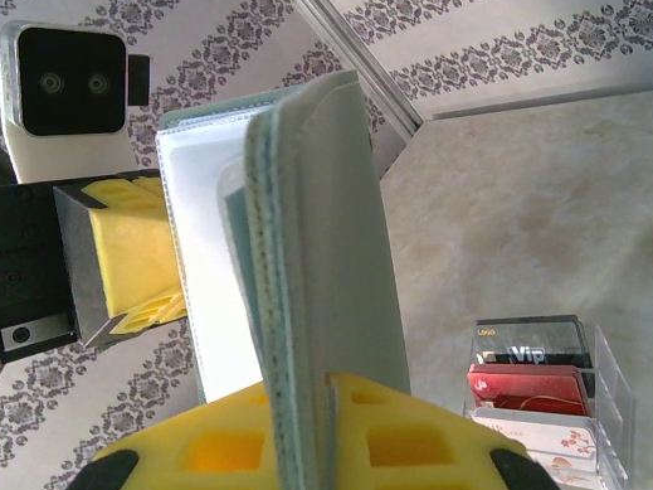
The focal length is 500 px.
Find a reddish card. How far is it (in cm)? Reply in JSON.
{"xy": [549, 388], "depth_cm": 35.6}
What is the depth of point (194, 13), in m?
0.78
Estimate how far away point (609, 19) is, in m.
0.57
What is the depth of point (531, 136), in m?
0.67
